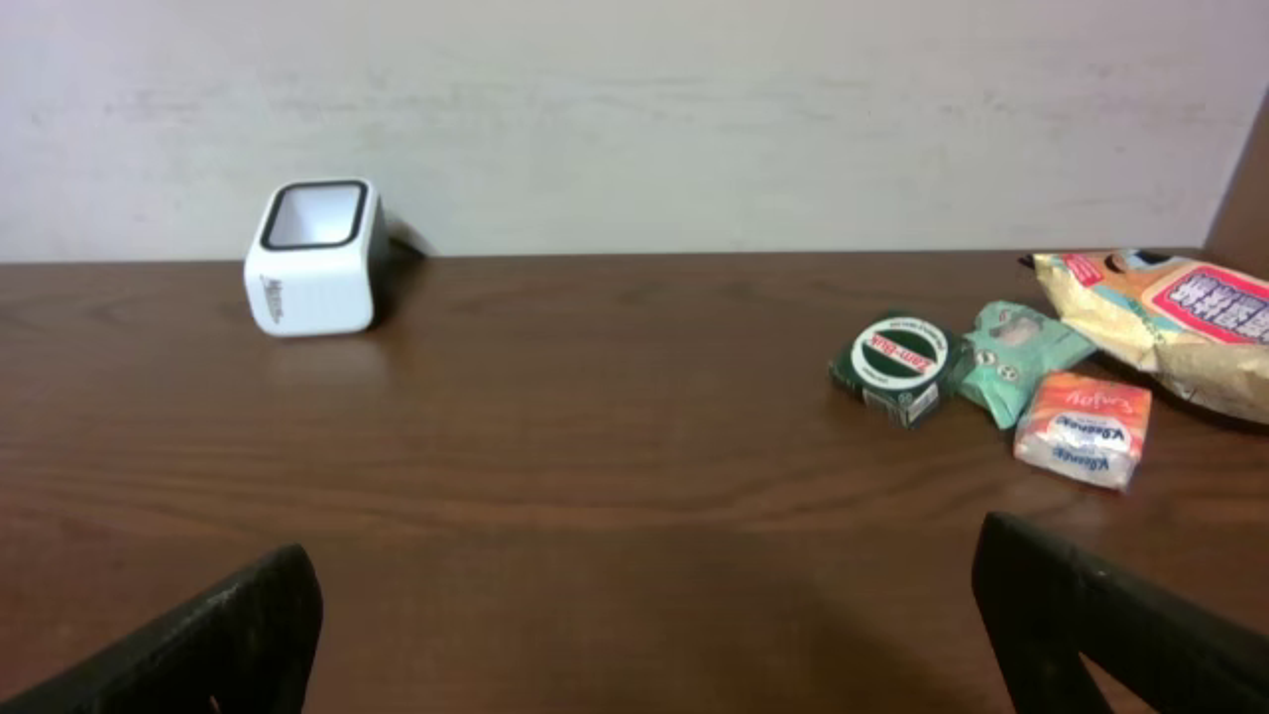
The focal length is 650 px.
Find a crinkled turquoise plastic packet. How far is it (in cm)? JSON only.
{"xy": [1028, 346], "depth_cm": 40.8}
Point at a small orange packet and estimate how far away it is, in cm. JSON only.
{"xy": [1081, 427], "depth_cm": 34.0}
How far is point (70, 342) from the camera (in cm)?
48.4
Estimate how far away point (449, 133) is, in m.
0.55
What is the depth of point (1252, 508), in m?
0.33
